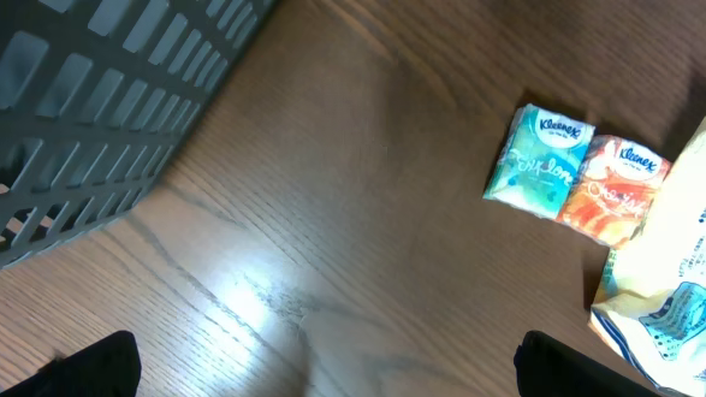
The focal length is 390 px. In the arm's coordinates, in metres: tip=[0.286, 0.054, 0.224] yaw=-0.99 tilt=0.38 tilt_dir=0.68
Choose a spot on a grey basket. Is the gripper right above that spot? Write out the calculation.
Grey basket: pixel (78, 80)
Going straight down, the gripper lands at: (332, 236)
Gap right in the image ≈ -0.098 m
Gap up in the image ≈ 0.081 m
Image right, in the arm's axes = (cos(yaw), sin(yaw)) = (cos(-0.99), sin(-0.99)) = (0.549, -0.836)
Image up, in the arm's axes = (-sin(yaw), cos(yaw)) = (0.836, 0.549)
Move = gap right × image right + gap up × image up = -0.098 × (0.549, -0.836) + 0.081 × (0.836, 0.549) = (0.014, 0.126) m
New position = tip + move = (0.286, 0.054) + (0.014, 0.126) = (0.300, 0.180) m
Distance to move = √(0.014² + 0.126²) = 0.127 m
Lined up (within 0.02 m)? 0.127 ≥ 0.02, so no
